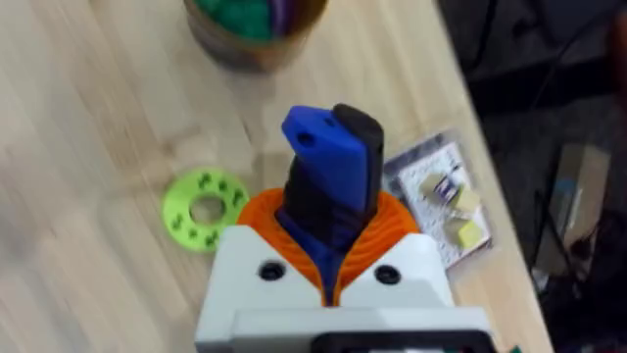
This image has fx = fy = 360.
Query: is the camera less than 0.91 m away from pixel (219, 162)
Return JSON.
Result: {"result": true}
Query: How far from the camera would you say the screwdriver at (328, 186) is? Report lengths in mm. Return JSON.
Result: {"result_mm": 161}
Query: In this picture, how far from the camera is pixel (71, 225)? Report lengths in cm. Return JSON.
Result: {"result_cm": 34.6}
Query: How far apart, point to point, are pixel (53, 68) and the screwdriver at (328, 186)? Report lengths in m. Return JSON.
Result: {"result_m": 0.327}
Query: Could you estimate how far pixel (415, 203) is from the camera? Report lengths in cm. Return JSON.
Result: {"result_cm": 44.7}
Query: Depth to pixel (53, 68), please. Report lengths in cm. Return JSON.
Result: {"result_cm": 33.8}
